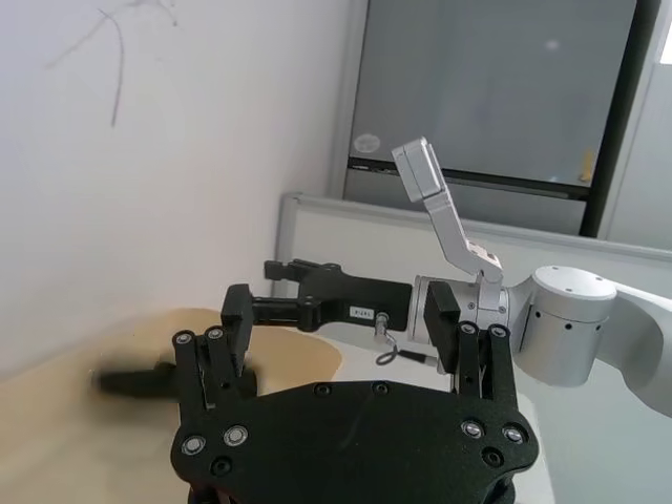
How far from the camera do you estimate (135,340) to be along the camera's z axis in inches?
19.20

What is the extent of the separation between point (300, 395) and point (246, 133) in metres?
0.632

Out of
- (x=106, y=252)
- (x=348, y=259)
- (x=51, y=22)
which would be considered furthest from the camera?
(x=348, y=259)

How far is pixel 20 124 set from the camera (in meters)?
0.349

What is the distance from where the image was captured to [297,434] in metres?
0.099

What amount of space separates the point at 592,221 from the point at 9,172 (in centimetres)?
110.2

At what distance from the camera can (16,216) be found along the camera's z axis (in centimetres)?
36.1

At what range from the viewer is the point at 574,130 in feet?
3.154

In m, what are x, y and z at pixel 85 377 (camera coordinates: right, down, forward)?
(-0.258, 0.124, 0.422)

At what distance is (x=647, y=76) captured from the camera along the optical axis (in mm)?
902

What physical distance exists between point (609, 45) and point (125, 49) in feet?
3.268

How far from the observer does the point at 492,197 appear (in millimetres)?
1028

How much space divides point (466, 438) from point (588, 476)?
86.2 cm

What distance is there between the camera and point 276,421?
0.337ft

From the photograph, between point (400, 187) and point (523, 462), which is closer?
point (523, 462)

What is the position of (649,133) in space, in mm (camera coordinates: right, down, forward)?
(702, -276, 920)

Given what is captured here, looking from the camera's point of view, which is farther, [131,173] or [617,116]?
[617,116]

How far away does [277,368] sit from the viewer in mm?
541

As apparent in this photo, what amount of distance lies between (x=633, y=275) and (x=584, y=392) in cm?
22.7

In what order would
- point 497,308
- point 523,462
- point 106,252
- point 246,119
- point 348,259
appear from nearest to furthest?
point 523,462 → point 497,308 → point 106,252 → point 246,119 → point 348,259

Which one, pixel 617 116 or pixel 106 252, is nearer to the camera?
pixel 106 252

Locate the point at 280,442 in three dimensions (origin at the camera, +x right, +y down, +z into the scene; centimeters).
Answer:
(-1.3, 4.4, 9.7)

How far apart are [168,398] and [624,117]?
108.2 centimetres
